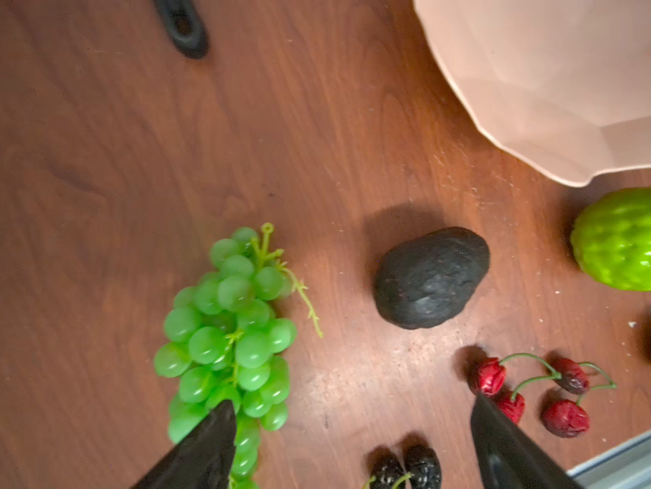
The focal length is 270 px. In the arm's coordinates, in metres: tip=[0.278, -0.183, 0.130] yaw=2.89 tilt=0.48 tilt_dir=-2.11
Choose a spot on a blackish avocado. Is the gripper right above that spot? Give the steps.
Blackish avocado: pixel (431, 274)
Where the gripper would land: (330, 320)
Error right in the image ≈ 0.060 m
Error up in the image ≈ 0.037 m
Image right, in the arm's axes = (cos(yaw), sin(yaw)) = (cos(2.89), sin(2.89)) = (-0.969, 0.249)
Image up, in the arm's axes = (-sin(yaw), cos(yaw)) = (-0.249, -0.969)
Move = error right × image right + error up × image up = 0.060 × (-0.969, 0.249) + 0.037 × (-0.249, -0.969) = (-0.067, -0.021) m
New position = tip + move = (0.278, -0.183) + (-0.067, -0.021) = (0.211, -0.204) m
Length of the move = √((-0.067)² + (-0.021)²) = 0.070 m
Lined up (within 0.02 m)? 0.070 ≥ 0.02, so no
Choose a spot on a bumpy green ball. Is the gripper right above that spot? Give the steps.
Bumpy green ball: pixel (642, 238)
Where the gripper would land: (330, 320)
Error right in the image ≈ 0.215 m
Error up in the image ≈ 0.059 m
Image right, in the arm's axes = (cos(yaw), sin(yaw)) = (cos(2.89), sin(2.89)) = (-0.969, 0.249)
Image up, in the arm's axes = (-sin(yaw), cos(yaw)) = (-0.249, -0.969)
Move = error right × image right + error up × image up = 0.215 × (-0.969, 0.249) + 0.059 × (-0.249, -0.969) = (-0.223, -0.004) m
New position = tip + move = (0.278, -0.183) + (-0.223, -0.004) = (0.055, -0.187) m
Length of the move = √((-0.223)² + (-0.004)²) = 0.223 m
Lined up (within 0.02 m)? 0.223 ≥ 0.02, so no
